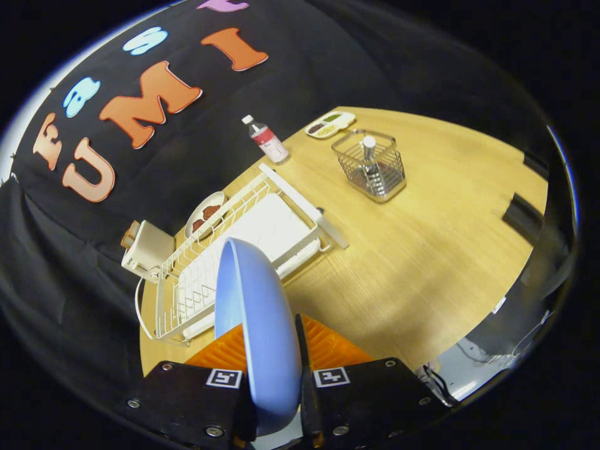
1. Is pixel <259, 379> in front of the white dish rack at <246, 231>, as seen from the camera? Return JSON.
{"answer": true}
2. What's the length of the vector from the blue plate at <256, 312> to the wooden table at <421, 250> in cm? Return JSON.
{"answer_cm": 20.4}
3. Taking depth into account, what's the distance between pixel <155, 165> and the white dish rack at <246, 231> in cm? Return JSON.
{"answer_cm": 56.1}
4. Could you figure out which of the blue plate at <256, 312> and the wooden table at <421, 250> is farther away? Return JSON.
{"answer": "wooden table"}
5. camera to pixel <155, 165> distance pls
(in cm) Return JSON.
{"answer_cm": 62.8}
